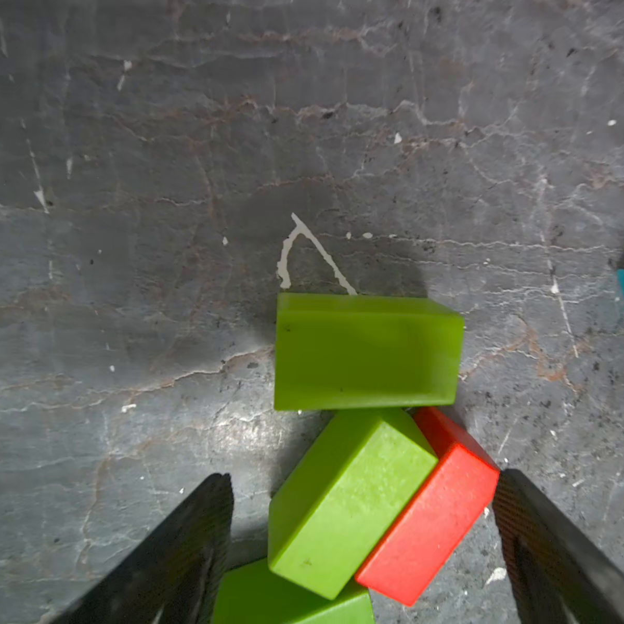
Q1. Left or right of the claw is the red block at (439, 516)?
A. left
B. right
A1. B. right

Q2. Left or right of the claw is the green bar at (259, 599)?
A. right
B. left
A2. B. left

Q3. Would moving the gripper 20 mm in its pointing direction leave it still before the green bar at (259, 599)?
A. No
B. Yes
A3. A. No

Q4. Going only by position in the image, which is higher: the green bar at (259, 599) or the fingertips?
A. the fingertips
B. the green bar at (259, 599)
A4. A. the fingertips

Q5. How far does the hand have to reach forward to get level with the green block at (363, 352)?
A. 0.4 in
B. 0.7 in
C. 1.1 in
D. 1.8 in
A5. C. 1.1 in

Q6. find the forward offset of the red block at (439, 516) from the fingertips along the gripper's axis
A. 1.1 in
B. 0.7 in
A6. B. 0.7 in

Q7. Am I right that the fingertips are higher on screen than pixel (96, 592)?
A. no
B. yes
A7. B. yes

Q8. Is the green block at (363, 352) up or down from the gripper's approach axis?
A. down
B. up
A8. B. up

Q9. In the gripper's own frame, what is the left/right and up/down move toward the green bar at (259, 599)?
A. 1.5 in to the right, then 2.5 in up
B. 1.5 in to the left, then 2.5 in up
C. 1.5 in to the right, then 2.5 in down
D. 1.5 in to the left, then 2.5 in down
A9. D. 1.5 in to the left, then 2.5 in down

